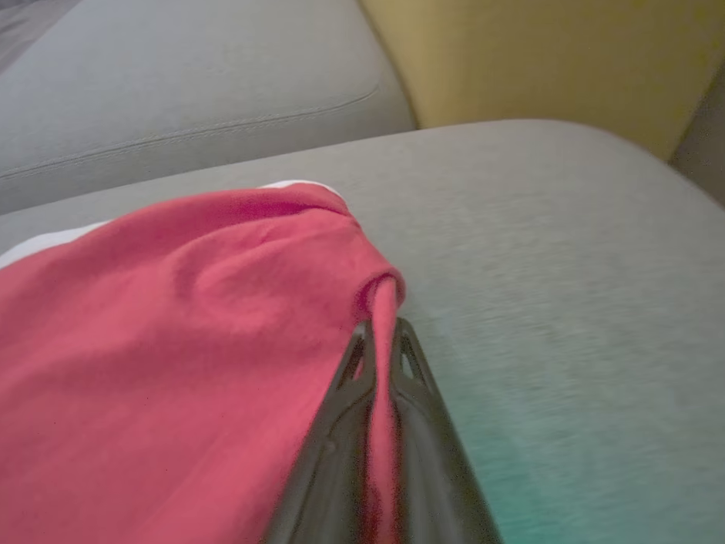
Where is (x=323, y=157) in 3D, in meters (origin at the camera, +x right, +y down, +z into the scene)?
(-0.027, -0.078, 0.270)

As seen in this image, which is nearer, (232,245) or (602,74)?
(232,245)

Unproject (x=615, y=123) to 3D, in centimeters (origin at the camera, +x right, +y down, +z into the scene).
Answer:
(25.7, -15.0, 38.0)

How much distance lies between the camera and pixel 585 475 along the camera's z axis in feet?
0.369

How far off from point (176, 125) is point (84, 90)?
15.4 centimetres

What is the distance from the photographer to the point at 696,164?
0.442 metres

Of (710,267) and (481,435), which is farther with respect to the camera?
(710,267)

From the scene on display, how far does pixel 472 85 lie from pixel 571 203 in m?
0.221

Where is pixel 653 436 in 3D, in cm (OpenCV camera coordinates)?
(9.9, 5.6, 11.9)

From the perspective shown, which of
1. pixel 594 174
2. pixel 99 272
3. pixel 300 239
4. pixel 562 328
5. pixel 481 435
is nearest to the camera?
pixel 481 435

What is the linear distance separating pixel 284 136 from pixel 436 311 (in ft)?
0.988

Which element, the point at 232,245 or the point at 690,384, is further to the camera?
the point at 232,245

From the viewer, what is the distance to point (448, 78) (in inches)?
15.40

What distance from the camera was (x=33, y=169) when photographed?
39.6cm

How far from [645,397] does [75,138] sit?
51.7 cm

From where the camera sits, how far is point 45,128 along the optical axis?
41.9 cm

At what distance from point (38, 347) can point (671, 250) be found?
297mm

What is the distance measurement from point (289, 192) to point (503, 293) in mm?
117

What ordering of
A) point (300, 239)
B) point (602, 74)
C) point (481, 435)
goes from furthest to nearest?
1. point (602, 74)
2. point (300, 239)
3. point (481, 435)

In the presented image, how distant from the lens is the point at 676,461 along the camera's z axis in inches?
4.43

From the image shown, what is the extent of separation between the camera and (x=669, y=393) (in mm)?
128

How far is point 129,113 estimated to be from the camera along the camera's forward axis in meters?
0.413

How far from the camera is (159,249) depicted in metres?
0.200
